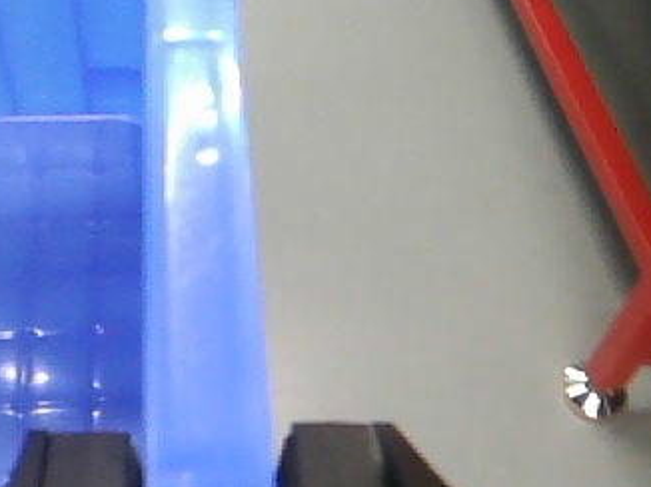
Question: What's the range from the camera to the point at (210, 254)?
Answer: Somewhere near 11.9 centimeters.

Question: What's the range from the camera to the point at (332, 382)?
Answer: Somewhere near 119.6 centimeters.

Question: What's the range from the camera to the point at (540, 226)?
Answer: Somewhere near 135.9 centimeters.

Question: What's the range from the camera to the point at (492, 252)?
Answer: Somewhere near 132.5 centimeters.

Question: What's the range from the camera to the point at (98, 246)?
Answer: Somewhere near 32.1 centimeters.

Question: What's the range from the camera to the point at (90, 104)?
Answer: Somewhere near 33.4 centimeters.

